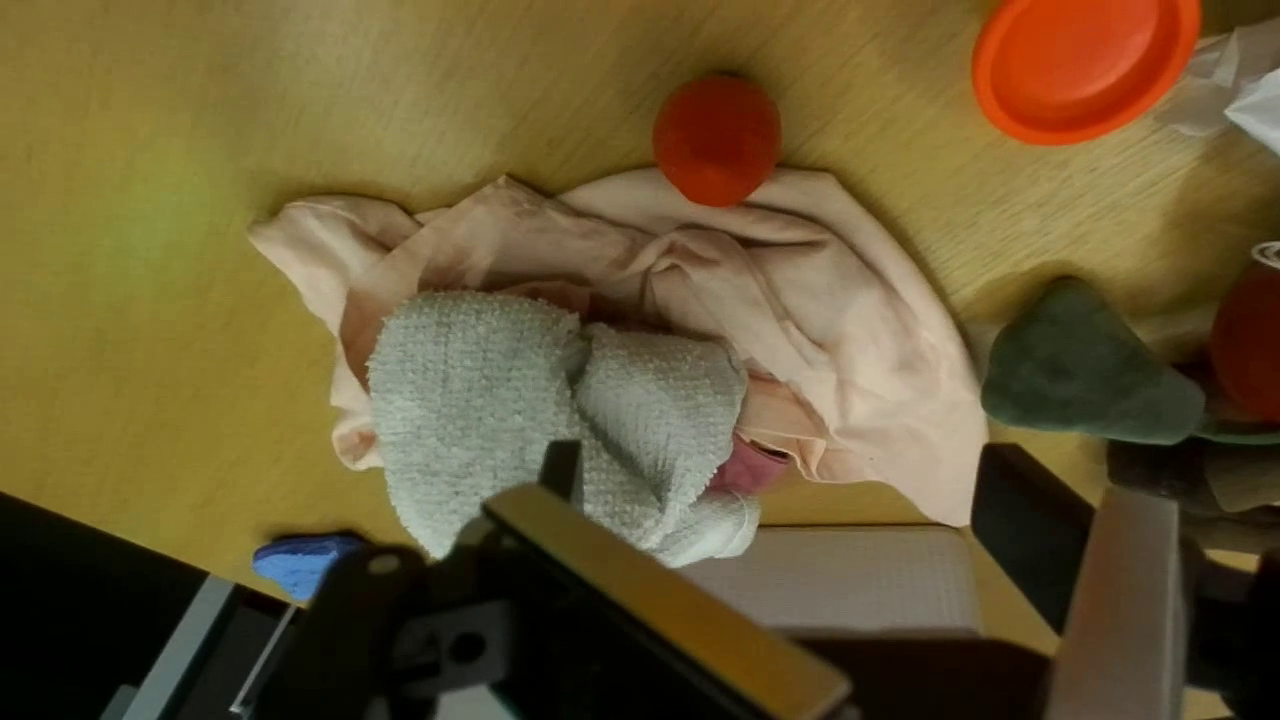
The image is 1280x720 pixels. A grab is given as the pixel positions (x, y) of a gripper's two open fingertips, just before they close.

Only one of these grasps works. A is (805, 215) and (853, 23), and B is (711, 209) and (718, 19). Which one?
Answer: B

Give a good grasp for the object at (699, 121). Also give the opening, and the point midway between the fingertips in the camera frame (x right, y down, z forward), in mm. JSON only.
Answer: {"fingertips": [[629, 108], [809, 140]], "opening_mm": 66, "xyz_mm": [27, -86, 265]}

